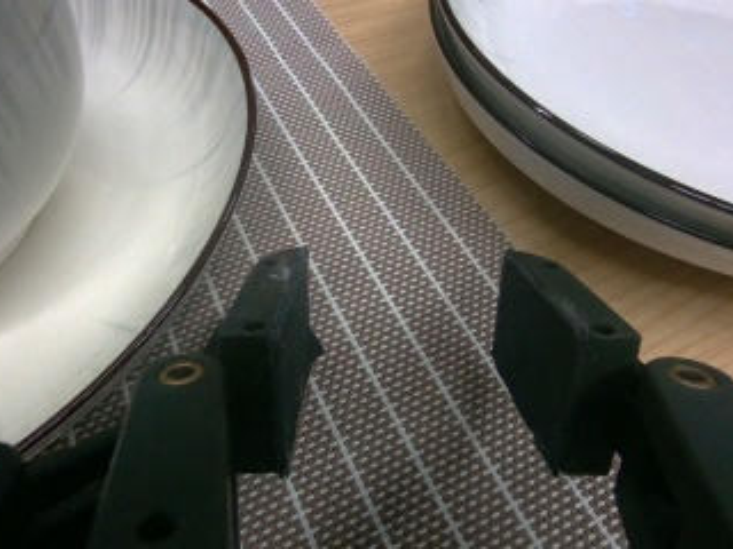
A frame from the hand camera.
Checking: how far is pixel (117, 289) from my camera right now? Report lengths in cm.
11.5
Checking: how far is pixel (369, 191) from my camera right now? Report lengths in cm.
14.4
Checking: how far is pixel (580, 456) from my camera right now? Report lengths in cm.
7.0
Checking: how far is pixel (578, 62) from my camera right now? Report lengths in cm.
16.2
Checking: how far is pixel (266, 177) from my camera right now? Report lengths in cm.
14.6
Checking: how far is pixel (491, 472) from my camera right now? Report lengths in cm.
10.2
